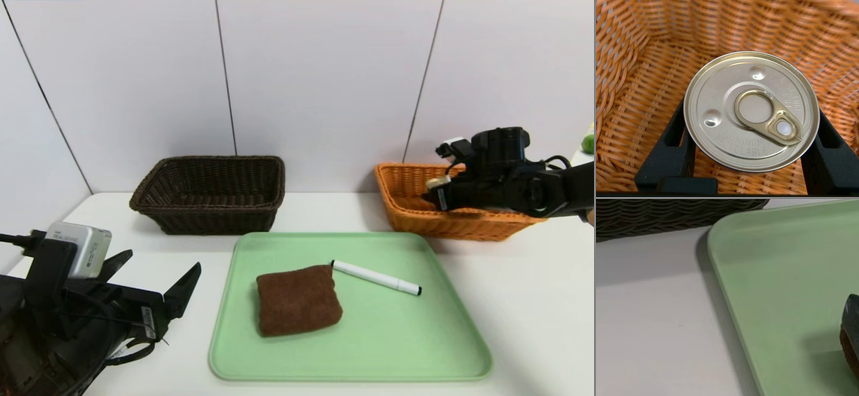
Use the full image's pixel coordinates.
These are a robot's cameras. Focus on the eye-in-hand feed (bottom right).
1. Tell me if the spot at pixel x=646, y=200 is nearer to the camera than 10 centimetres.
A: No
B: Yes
A
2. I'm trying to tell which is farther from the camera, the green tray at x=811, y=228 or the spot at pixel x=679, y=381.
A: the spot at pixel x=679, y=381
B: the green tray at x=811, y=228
B
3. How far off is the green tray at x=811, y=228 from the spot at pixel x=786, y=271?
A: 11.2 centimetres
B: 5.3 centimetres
B
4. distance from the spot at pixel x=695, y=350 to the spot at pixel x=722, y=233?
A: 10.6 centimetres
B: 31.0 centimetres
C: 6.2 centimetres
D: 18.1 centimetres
A
